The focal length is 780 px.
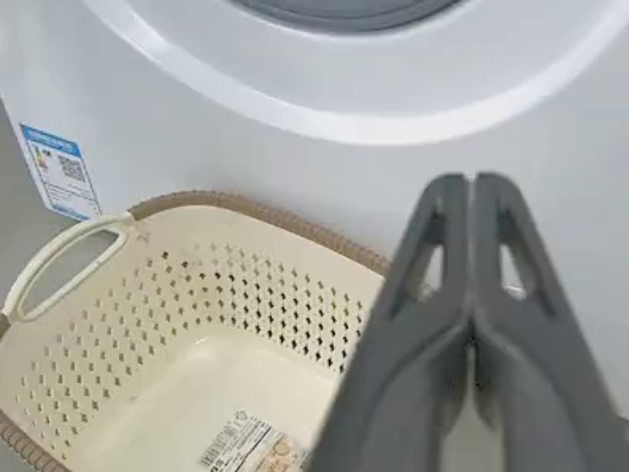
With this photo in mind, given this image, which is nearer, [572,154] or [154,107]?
[572,154]

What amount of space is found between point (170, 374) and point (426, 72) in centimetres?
37.0

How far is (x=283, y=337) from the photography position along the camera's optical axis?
28.19 inches

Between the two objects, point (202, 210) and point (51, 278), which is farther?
point (51, 278)

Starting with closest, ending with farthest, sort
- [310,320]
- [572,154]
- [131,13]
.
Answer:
1. [572,154]
2. [131,13]
3. [310,320]

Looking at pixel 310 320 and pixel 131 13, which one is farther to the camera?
pixel 310 320

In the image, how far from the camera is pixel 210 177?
0.672 metres

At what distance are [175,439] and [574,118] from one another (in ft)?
1.382

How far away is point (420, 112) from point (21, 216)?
531mm

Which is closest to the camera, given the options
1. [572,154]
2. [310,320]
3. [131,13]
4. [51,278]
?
[572,154]

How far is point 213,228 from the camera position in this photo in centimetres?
67.3

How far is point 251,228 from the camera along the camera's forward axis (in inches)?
25.83

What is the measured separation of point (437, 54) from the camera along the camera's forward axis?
0.492m

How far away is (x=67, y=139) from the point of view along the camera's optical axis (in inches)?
29.16

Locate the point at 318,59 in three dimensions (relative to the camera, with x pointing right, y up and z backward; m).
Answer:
(0.003, 0.125, -0.548)

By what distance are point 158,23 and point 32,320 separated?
9.26 inches

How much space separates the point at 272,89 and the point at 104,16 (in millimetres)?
140

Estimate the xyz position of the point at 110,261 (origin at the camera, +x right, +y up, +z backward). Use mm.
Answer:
(-157, -18, -652)

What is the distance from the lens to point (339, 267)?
0.628m

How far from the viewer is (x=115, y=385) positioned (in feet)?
2.287

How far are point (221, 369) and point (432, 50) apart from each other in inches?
14.38

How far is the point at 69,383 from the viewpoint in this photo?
653mm

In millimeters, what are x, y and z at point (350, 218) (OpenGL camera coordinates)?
(29, 14, -616)
